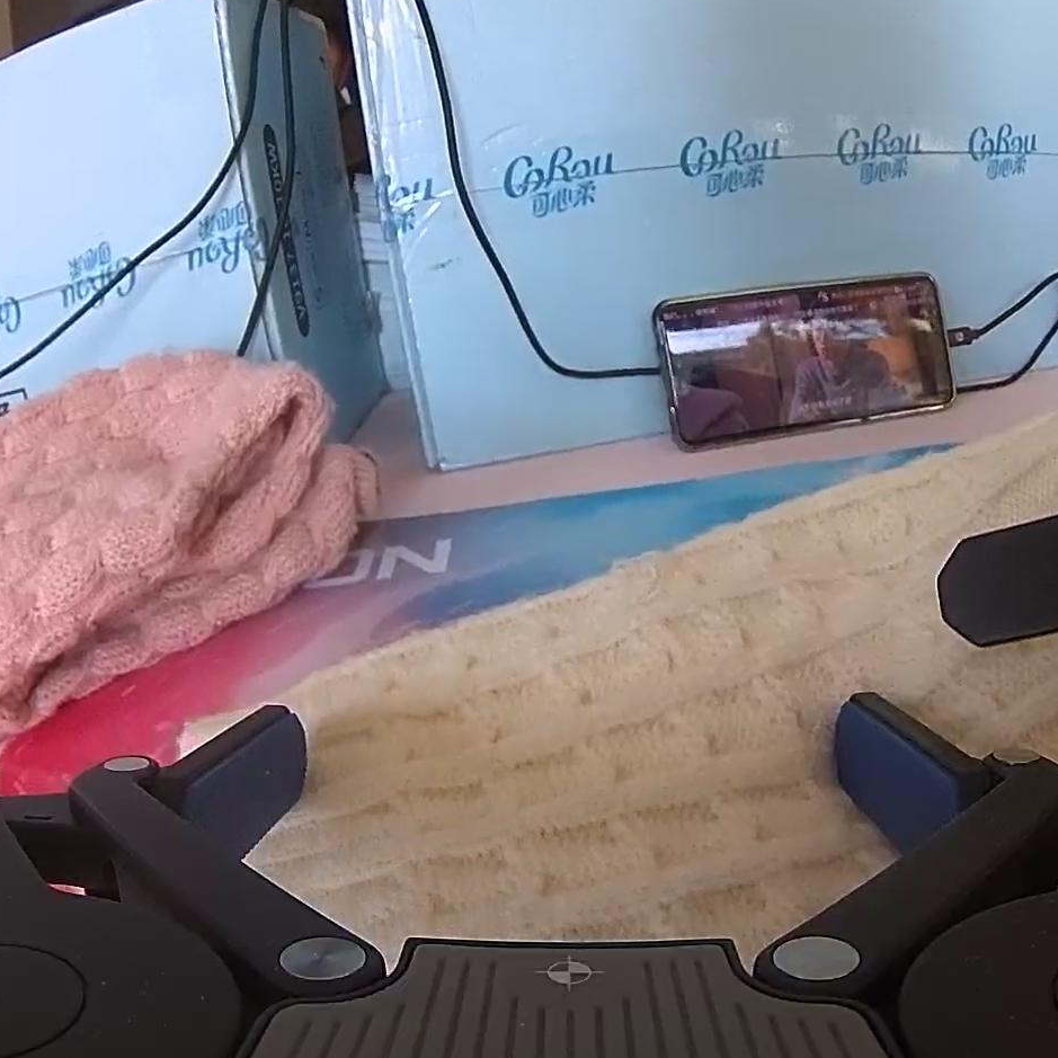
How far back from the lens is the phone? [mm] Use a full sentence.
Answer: Looking through the camera, the phone is about 420 mm away.
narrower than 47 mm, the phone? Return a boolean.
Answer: False
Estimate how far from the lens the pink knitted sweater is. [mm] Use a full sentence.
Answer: In camera coordinates, the pink knitted sweater has a depth of 252 mm.
